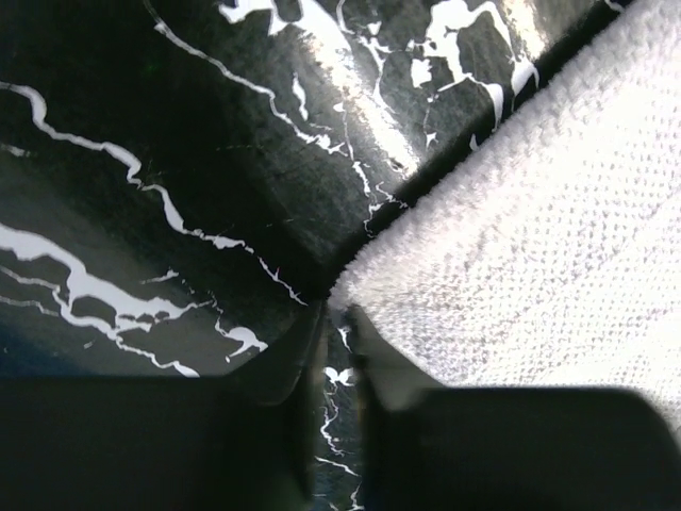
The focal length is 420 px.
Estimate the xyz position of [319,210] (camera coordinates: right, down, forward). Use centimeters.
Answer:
(-0.7, -1.6, 13.3)

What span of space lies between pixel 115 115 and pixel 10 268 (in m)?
0.06

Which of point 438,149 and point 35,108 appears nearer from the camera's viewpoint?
point 35,108

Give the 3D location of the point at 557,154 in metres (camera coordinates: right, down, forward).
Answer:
(0.073, -0.035, 0.140)

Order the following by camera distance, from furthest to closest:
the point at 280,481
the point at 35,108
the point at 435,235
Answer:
the point at 435,235 → the point at 35,108 → the point at 280,481

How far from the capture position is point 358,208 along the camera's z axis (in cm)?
13.6

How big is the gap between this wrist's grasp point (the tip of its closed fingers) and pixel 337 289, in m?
0.009

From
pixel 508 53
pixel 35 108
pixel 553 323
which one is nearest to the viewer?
pixel 35 108

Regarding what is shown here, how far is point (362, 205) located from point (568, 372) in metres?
0.15

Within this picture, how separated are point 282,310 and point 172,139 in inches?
2.65

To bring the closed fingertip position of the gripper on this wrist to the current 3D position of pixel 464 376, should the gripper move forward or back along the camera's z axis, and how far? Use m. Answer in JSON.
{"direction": "forward", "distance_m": 0.035}

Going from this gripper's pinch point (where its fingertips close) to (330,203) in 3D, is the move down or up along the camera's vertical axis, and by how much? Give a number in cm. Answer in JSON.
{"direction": "up", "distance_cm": 3.7}

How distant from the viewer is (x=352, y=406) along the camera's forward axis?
18.5 cm

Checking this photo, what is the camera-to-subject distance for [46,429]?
0.03 metres

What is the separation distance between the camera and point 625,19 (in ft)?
0.41

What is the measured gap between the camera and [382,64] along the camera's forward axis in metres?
0.12

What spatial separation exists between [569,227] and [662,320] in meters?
0.09

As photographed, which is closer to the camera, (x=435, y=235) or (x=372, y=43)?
(x=372, y=43)

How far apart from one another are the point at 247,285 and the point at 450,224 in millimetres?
73

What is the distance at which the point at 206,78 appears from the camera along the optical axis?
107 millimetres

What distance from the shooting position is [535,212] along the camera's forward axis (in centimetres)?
14.8

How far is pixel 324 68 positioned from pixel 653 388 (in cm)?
24.3

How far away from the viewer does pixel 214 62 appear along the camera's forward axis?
0.346ft

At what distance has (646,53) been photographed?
0.425ft

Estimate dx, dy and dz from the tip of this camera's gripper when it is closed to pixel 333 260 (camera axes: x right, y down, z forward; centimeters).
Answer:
(-0.1, -1.9, -0.5)

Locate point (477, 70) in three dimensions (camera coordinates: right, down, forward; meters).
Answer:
(0.041, -0.057, 0.124)

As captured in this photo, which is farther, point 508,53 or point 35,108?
point 508,53
